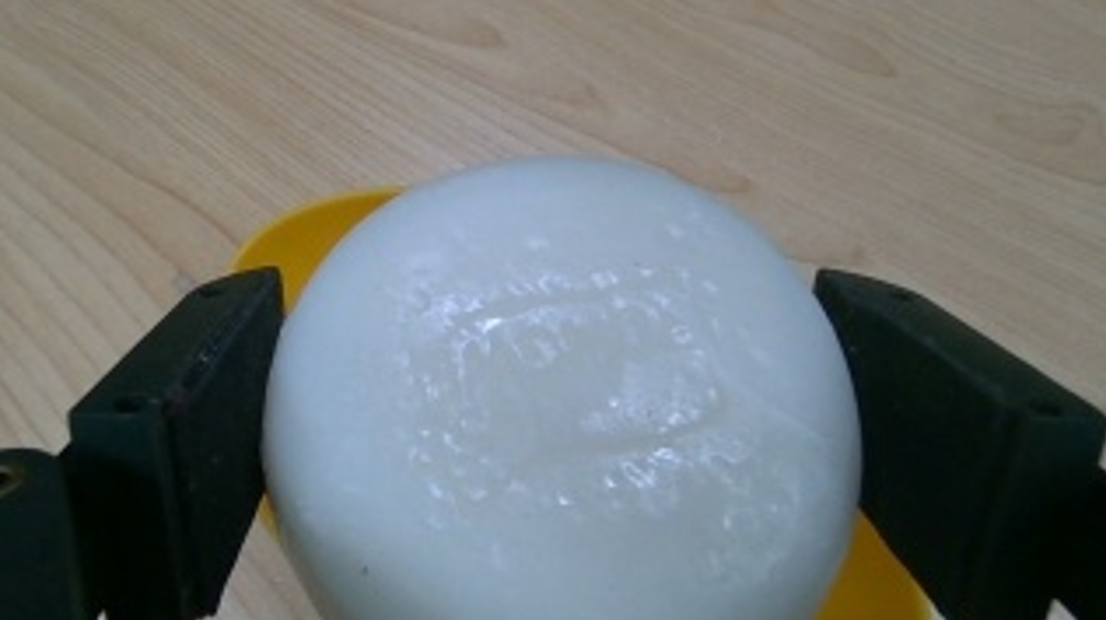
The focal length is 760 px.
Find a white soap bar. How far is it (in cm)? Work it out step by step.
Position in the image: (561, 418)
Edge pixels: (267, 434), (855, 434)
Apparent size = 855 - 267 = 588 px
Physical size ≈ 6.2 cm
Distance from the camera = focal length * physical size / apparent size = 760 * 6.2 / 588 = 8.0 cm
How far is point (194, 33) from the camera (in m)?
0.24
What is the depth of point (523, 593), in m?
0.07
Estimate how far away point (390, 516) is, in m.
0.07
